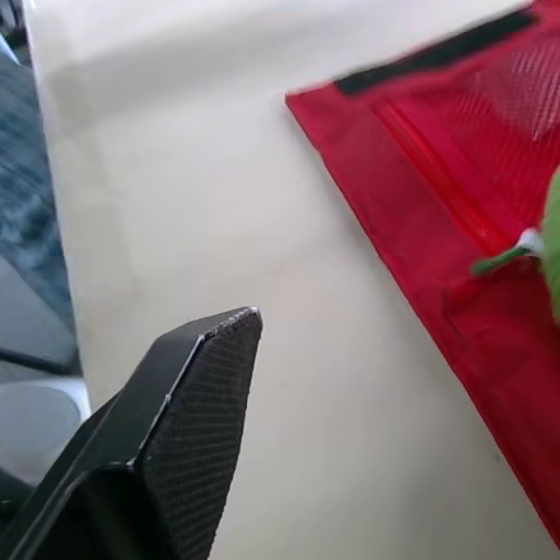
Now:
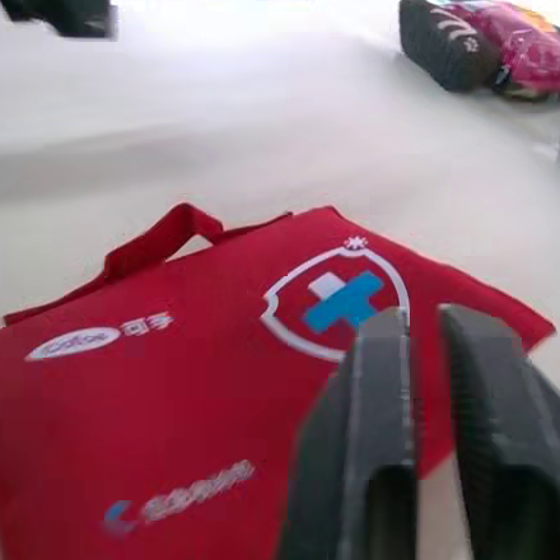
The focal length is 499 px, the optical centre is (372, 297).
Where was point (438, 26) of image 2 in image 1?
out of view
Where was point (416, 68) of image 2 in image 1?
out of view
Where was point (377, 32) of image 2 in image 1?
out of view
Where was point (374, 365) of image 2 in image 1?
on the gripper
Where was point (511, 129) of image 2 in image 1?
out of view
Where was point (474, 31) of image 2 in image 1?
out of view
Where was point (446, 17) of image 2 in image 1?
out of view
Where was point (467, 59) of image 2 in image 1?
out of view
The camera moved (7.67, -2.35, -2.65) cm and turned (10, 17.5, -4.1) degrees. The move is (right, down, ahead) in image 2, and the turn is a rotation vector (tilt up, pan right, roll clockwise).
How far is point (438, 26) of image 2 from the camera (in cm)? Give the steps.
Same point in image 1: out of view, so can't triangulate
Depth ≈ 54.1 cm
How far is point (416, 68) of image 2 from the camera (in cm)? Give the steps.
Same point in image 1: out of view, so can't triangulate
Depth ≈ 59.2 cm
